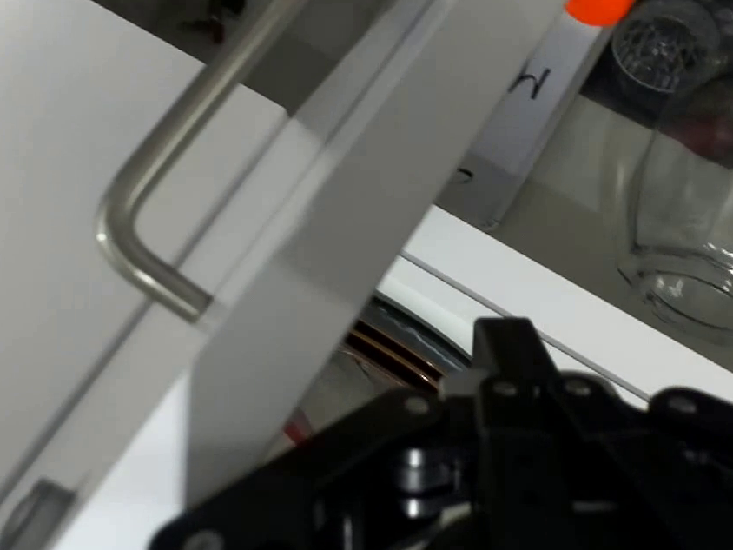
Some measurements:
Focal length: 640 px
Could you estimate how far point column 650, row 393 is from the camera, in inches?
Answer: I'd estimate 16.6 in.
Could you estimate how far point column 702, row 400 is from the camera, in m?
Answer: I'd say 0.117 m.
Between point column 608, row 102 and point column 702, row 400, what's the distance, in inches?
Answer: About 31.0 in apart.
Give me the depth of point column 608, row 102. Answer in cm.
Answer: It's roughly 82.2 cm from the lens.
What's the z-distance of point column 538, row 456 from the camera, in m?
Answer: I'd estimate 0.097 m.
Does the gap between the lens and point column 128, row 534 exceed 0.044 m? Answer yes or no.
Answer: Yes.
